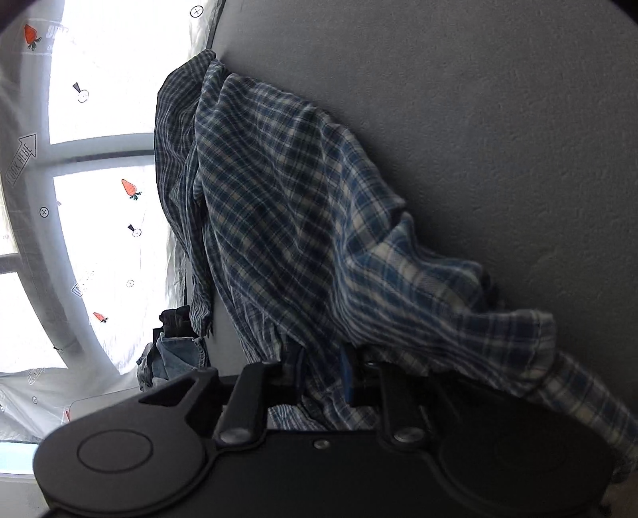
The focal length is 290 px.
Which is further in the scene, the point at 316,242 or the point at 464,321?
the point at 316,242

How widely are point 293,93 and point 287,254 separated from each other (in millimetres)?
104

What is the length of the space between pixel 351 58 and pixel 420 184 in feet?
0.27

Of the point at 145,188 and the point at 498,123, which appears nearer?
the point at 498,123

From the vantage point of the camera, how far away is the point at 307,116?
13.6cm

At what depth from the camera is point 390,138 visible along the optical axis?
0.11m

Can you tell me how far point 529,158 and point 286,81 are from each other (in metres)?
0.17

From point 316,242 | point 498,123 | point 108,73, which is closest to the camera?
point 498,123

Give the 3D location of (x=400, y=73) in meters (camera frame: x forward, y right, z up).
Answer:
(0.099, 0.031, 0.083)

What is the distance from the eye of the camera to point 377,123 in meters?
0.12

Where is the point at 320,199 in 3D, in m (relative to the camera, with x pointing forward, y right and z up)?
(0.142, -0.002, 0.037)

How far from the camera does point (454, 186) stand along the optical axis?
90mm

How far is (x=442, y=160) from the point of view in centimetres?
9.2

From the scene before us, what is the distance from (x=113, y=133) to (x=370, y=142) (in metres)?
0.65

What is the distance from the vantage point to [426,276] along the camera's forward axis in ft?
0.27

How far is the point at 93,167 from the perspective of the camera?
49.3 cm

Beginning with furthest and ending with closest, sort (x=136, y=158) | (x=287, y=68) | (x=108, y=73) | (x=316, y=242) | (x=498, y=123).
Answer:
(x=136, y=158), (x=108, y=73), (x=287, y=68), (x=316, y=242), (x=498, y=123)

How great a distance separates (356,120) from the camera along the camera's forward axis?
0.12 m

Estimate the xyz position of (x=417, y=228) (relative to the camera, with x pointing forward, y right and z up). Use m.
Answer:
(0.100, 0.033, 0.017)

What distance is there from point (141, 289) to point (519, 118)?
1004mm

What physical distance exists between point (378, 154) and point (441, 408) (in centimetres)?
9.9

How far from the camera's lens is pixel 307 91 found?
15.3 cm

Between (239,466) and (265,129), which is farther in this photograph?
(265,129)
